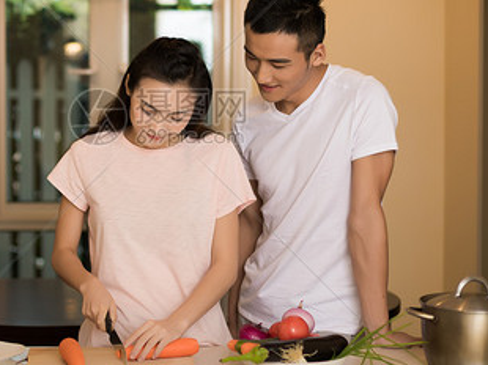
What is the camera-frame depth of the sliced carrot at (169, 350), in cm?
200.6
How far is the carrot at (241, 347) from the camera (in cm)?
192.8
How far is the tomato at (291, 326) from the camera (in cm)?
194.9
